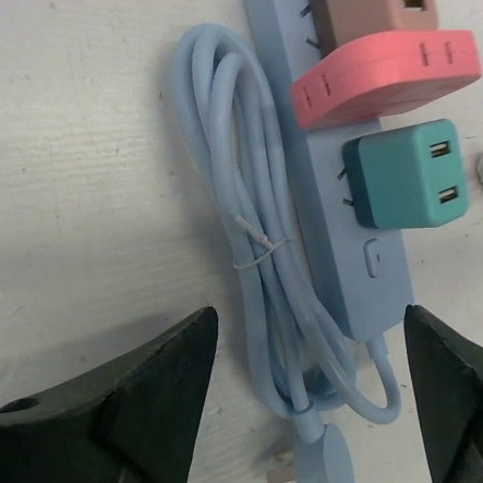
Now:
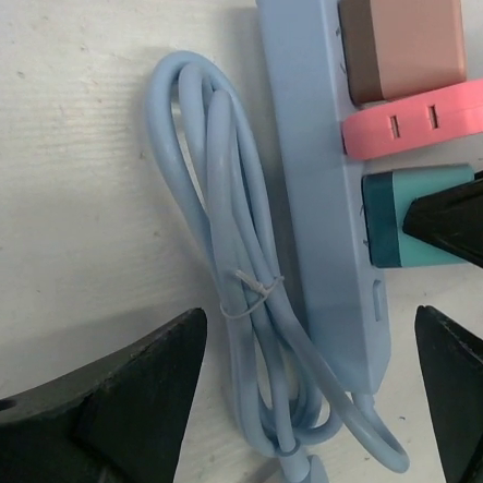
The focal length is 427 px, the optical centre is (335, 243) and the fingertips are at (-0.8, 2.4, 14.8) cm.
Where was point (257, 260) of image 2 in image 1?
[268, 215]
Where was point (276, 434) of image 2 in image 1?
[289, 394]
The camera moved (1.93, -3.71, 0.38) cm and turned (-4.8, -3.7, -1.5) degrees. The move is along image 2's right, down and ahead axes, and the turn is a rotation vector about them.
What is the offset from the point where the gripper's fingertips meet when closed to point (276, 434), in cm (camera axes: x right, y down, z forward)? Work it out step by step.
Same point in image 1: (289, 394)
Lens distortion: small
Corrected for the turn = (289, 394) rotated by (4.8, 3.7, 1.5) degrees = (314, 353)
Shift in y = 353 − 434 = -81 px
Pixels from centre = 353 − 243 = 110 px
Depth = (focal length × move down − pixels from centre × move ahead) / shift = (427 × (-3.71) − 110 × 0.38) / (-81) = (-1584.17 − 41.8) / (-81) = -1625.97 / (-81) = 20.1 cm
Right of the camera = (x − centre x) × depth / focal length = (276 − 335) × 20.1 / 427 = -2.8 cm
Down from the camera = (y − centre y) × depth / focal length = (434 − 243) × 20.1 / 427 = 9.0 cm
Offset = (right, down, depth) − fingertips = (-2.8, 9.0, 20.1) − (-0.8, 2.4, 14.8) = (-2.0, 6.6, 5.3) cm
Is that point where the fingertips would close? no
